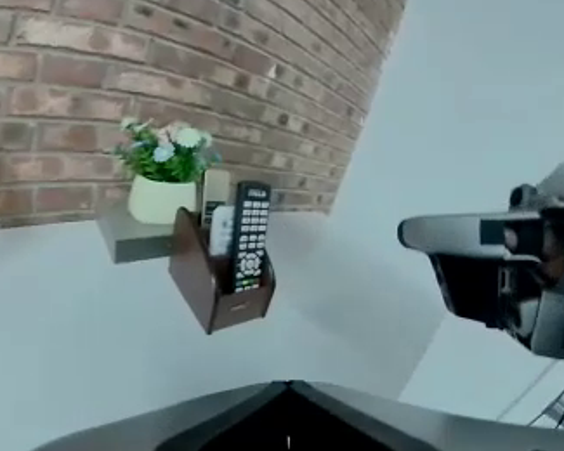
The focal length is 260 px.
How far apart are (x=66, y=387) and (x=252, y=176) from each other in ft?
2.173

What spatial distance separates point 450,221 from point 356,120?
37.08 inches

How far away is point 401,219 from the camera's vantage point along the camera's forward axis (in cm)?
95.9

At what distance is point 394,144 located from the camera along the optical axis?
96.4cm

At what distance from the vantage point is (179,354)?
28.0 centimetres

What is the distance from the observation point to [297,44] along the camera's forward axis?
2.134 ft

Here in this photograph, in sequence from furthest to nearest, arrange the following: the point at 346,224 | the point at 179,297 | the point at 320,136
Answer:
the point at 346,224 > the point at 320,136 > the point at 179,297

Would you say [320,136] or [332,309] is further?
[320,136]

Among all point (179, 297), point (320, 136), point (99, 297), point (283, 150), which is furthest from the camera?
point (320, 136)

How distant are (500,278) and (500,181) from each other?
797mm

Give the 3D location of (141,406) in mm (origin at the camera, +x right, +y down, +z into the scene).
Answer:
(-142, 177, 206)

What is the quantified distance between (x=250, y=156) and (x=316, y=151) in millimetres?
287

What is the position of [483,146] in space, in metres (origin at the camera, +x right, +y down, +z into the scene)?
(0.676, -0.285, 0.754)

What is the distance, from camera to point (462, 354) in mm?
795

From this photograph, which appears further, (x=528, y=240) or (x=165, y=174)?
(x=165, y=174)

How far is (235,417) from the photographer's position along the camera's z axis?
7.0 cm

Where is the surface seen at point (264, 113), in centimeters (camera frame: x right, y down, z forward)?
(-4.7, -30.4, 69.1)

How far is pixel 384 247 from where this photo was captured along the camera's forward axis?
3.309 ft

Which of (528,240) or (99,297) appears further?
(99,297)

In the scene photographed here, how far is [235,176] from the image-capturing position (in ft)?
2.355

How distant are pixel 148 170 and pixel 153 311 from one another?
24.0 cm

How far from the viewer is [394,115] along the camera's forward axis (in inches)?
37.48

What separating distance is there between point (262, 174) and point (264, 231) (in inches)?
18.05
